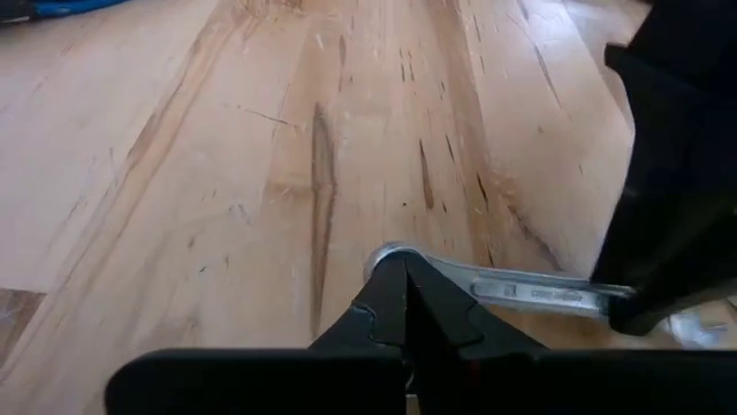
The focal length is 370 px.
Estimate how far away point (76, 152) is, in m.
0.117
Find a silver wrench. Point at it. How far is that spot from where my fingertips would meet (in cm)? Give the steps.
Where the fingertips would meet: pixel (406, 276), depth ~ 11.0 cm
Silver wrench: pixel (531, 292), depth ~ 11.4 cm
Ahead = object depth - fingertip depth = 11.4 - 11.0 = 0.4 cm
Right of the fingertips ~ 3.9 cm
Down from the fingertips ~ 0.6 cm
Straight-line distance = sqrt(ahead**2 + right**2 + down**2) = sqrt(0.4**2 + 3.9**2 + 0.6**2) = 4.0 cm
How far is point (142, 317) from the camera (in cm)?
9.6
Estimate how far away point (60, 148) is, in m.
0.117
